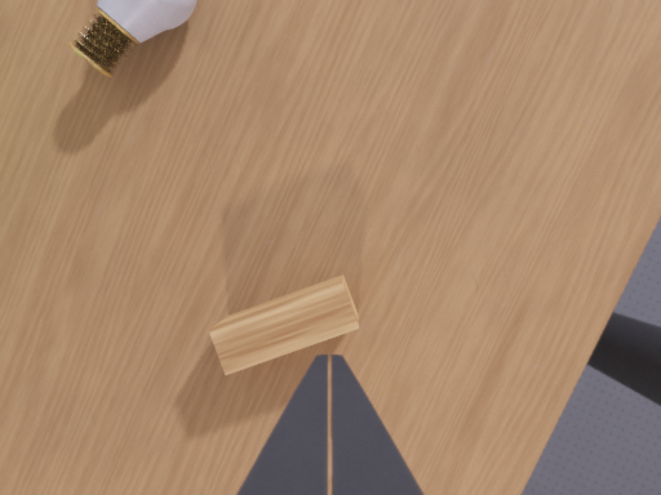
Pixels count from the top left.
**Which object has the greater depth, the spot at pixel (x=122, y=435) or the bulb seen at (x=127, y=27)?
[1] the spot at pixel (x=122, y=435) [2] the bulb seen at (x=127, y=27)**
1

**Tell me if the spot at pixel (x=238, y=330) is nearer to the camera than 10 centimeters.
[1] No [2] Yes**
1

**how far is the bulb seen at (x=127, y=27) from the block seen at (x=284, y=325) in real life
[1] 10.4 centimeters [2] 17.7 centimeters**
2

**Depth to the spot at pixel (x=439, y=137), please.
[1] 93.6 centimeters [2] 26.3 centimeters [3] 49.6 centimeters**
2

